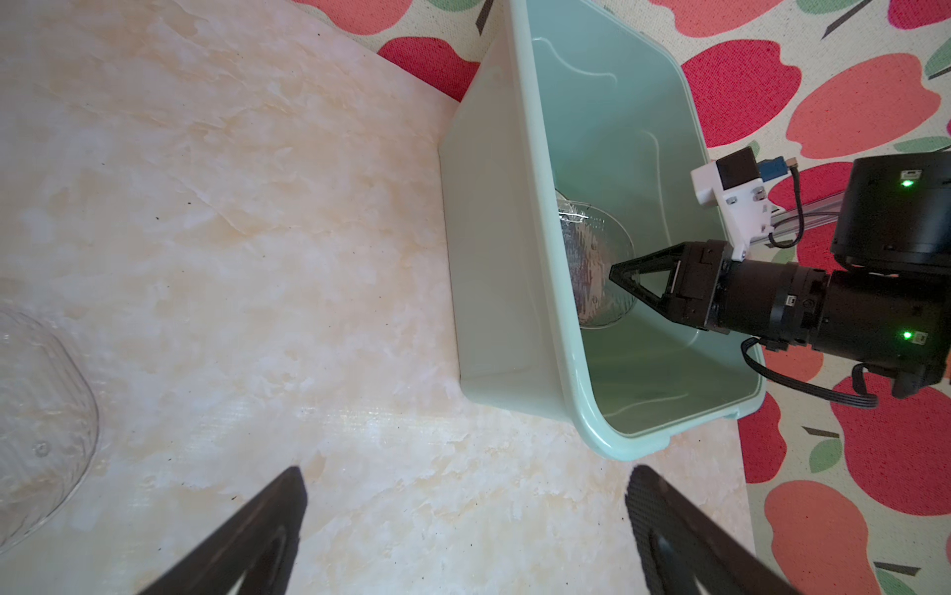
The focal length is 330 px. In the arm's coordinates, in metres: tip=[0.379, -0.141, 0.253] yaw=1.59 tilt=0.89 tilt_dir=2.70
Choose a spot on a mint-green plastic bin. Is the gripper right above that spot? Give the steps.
Mint-green plastic bin: at (576, 116)
Where the gripper would land: (334, 430)
Gap right in the picture ≈ 0.241 m
Gap up in the picture ≈ 0.346 m
Picture right, in the arm's axes = (cos(yaw), sin(yaw)) = (cos(1.59), sin(1.59)) = (-0.019, 1.000)
Picture up, in the arm's axes = (-sin(yaw), cos(yaw)) = (-1.000, -0.019)
Move = gap right × picture right + gap up × picture up = 0.241 × (-0.019, 1.000) + 0.346 × (-1.000, -0.019) = (-0.351, 0.234) m
Target = tip + move = (0.379, -0.141) + (-0.351, 0.234) = (0.028, 0.093) m
Length of the move = √((-0.351)² + 0.234²) = 0.422 m
Lined up (within 0.02 m)? 0.422 ≥ 0.02, so no
